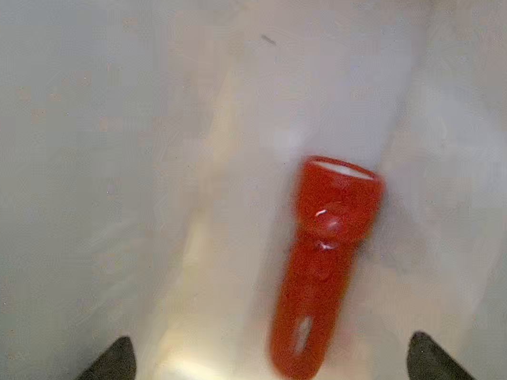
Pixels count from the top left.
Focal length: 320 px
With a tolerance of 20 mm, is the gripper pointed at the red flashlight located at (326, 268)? no
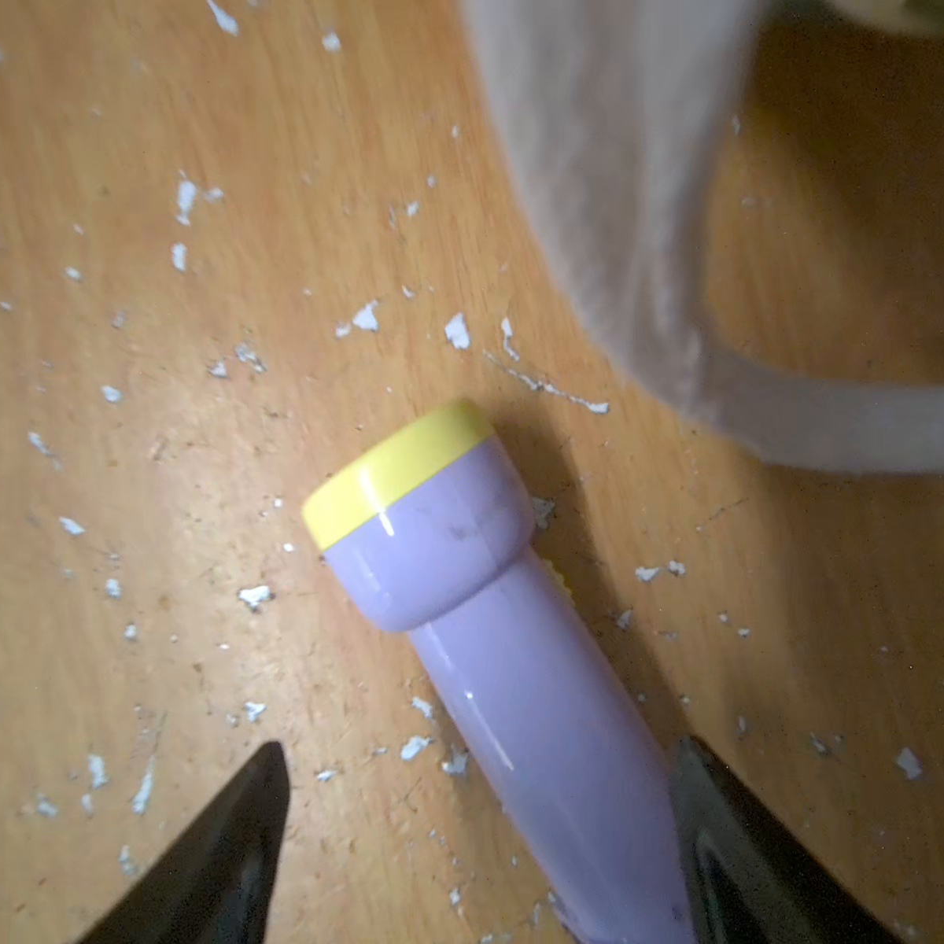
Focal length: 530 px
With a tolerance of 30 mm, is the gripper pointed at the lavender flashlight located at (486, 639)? yes
